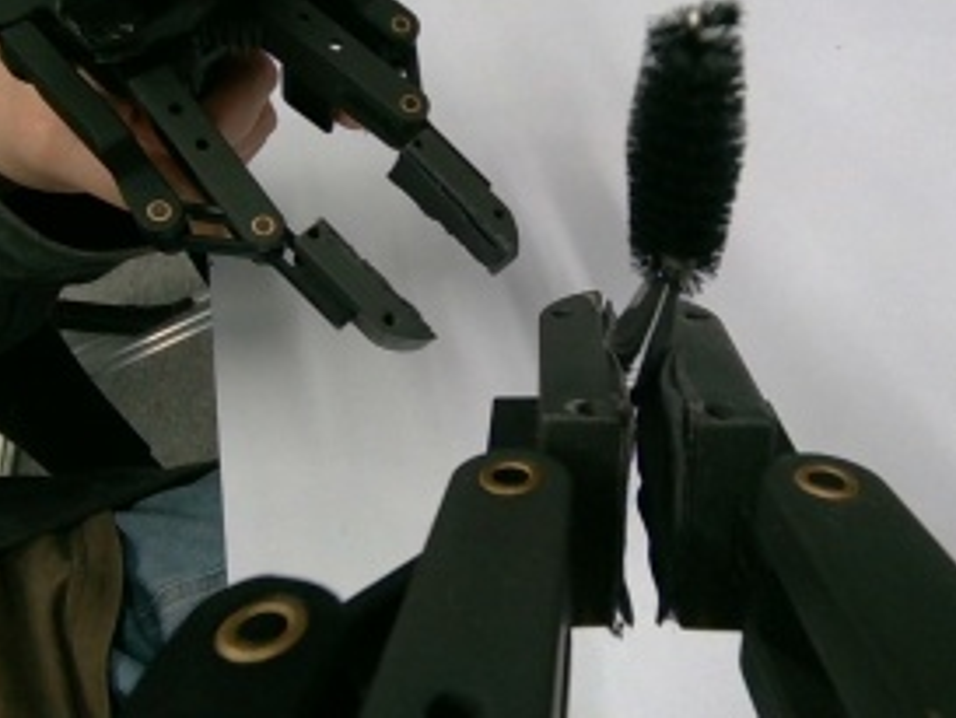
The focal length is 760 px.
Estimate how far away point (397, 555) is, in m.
0.249
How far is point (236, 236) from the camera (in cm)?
18.0
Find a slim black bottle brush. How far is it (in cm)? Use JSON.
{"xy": [688, 127], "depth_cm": 8.4}
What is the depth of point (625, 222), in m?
0.299
